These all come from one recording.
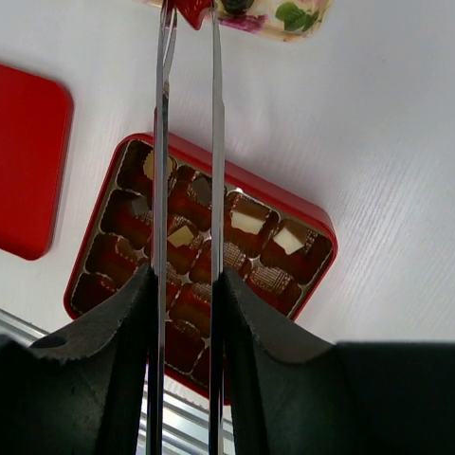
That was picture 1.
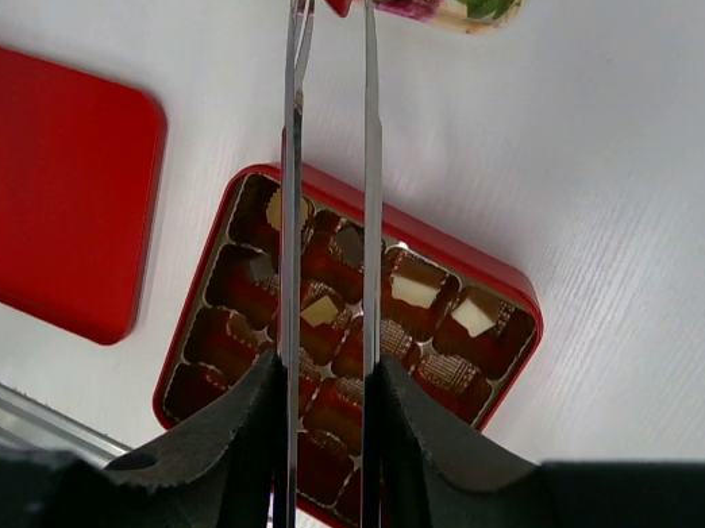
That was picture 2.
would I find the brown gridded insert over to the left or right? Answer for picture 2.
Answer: left
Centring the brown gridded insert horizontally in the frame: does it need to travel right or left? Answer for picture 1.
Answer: right
